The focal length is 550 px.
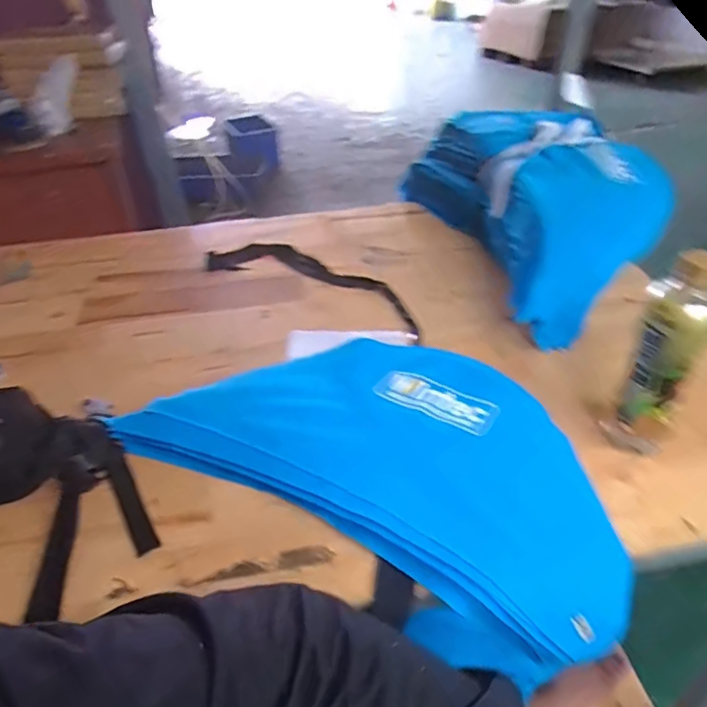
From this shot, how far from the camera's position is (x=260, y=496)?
0.569 meters

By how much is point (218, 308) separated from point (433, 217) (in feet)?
1.482

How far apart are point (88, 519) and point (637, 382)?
56.4 centimetres

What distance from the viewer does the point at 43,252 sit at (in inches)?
39.95

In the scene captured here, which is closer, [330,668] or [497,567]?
[330,668]

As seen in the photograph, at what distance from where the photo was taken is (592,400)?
0.650 meters

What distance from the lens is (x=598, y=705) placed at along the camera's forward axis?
1004mm

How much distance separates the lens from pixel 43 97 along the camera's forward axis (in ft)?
5.475

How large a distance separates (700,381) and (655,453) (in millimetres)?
135

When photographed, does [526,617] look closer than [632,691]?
Yes

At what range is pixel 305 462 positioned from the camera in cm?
58.0

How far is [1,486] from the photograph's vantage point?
0.581 m

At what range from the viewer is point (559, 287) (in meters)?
0.659

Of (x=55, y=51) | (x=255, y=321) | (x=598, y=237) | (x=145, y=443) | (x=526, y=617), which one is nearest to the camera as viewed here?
(x=526, y=617)

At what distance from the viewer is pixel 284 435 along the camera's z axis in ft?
1.959

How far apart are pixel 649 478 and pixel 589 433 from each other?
7.4 cm

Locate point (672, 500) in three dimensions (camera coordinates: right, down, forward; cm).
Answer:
(31.3, 14.4, 54.3)

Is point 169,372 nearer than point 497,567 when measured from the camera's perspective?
No

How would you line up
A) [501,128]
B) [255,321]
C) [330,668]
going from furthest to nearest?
[501,128], [255,321], [330,668]

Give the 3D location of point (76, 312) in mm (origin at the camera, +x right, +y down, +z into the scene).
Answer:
(-431, -64, 858)

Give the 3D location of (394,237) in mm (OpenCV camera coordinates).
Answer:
(76, -213, 1017)

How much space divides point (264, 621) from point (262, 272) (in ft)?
2.249

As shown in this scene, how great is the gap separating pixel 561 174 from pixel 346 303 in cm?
35.9
